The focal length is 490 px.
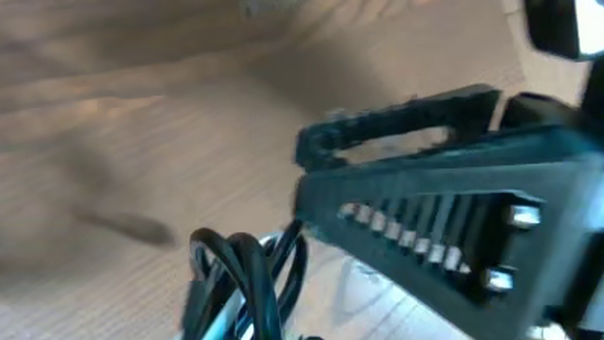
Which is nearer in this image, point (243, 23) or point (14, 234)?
point (14, 234)

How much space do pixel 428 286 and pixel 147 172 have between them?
211 mm

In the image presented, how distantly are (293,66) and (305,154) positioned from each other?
9.35 inches

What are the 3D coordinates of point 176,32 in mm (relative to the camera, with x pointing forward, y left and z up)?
(337, 86, 94)

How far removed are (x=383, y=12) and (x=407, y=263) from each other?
0.439 meters

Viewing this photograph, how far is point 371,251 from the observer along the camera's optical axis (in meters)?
0.143

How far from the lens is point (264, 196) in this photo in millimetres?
371

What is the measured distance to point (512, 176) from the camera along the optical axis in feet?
0.415

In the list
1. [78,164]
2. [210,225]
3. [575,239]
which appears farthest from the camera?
[210,225]

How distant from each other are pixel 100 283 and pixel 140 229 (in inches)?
1.54

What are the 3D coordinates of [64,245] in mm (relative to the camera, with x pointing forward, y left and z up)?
(259, 129, -41)

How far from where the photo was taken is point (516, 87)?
0.775 meters

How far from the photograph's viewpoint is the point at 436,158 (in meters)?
0.134

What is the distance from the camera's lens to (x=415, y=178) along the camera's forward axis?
0.133m

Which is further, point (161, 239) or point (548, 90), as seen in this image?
point (548, 90)

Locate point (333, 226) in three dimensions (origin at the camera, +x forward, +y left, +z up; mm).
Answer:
(142, -9, -16)

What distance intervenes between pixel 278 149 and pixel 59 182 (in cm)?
17.1

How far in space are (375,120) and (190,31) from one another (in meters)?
0.202

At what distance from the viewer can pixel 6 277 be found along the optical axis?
0.774 feet

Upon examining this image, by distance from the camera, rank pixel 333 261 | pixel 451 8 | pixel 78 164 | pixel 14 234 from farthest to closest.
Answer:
pixel 451 8 → pixel 333 261 → pixel 78 164 → pixel 14 234

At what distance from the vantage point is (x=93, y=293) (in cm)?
26.6

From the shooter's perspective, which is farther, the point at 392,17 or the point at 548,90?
the point at 548,90

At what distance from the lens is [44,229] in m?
0.253
